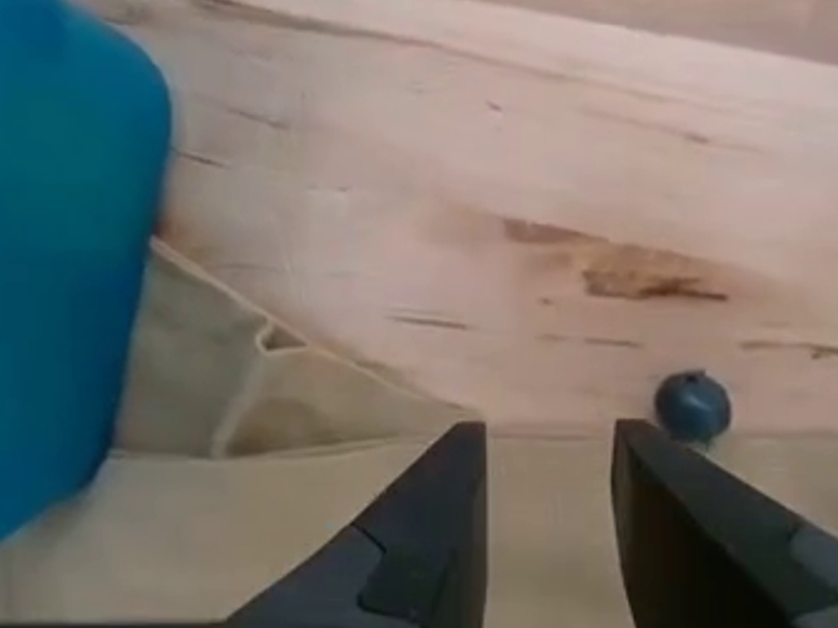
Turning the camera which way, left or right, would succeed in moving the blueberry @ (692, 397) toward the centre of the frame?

right

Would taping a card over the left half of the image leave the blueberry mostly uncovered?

yes

